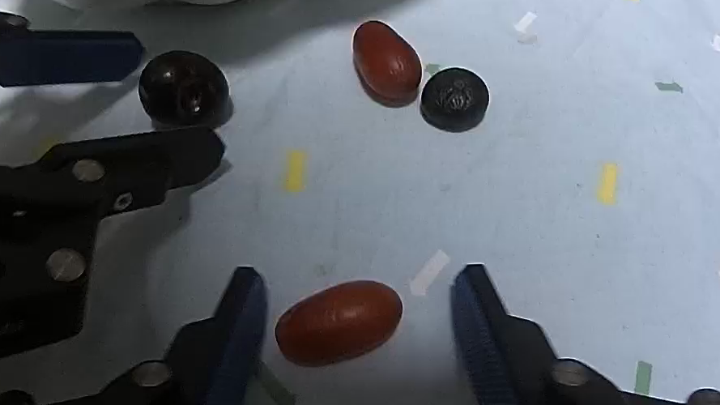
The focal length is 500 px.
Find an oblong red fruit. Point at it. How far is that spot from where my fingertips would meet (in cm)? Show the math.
Where the fingertips would meet: at (362, 284), depth ≈ 12.9 cm
Oblong red fruit: at (343, 322), depth ≈ 10.9 cm
Forward = object depth - fingertip depth = 10.9 - 12.9 = -2.0 cm
Right of the fingertips ≈ -0.4 cm
Down from the fingertips ≈ 0.4 cm
Straight-line distance = √(forward² + right² + down²) = √((-2.0)² + (-0.4)² + 0.4²) = 2.1 cm
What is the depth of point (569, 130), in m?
0.15
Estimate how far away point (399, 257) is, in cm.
13.1
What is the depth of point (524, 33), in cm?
18.3
